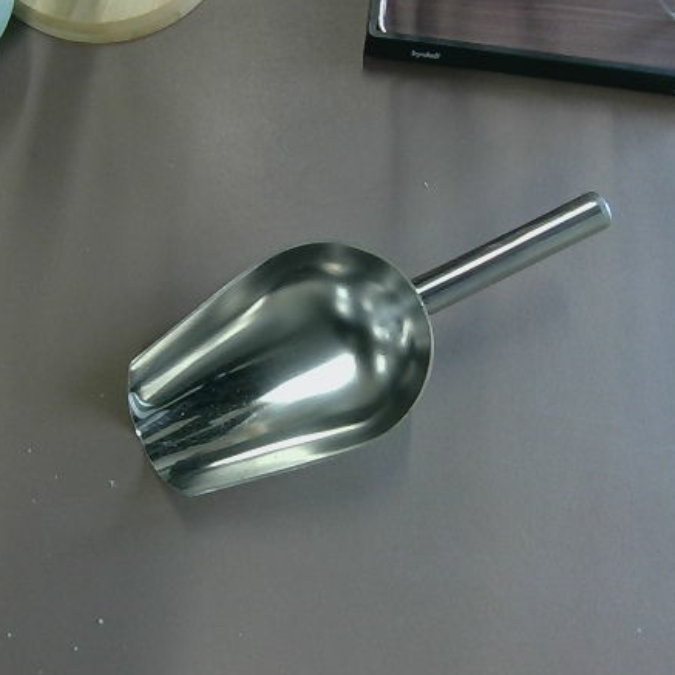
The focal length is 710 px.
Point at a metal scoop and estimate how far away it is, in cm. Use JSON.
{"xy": [303, 360], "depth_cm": 33.8}
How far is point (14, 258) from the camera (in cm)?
37.5
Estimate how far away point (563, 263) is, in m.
0.376
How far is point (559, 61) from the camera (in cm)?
38.8
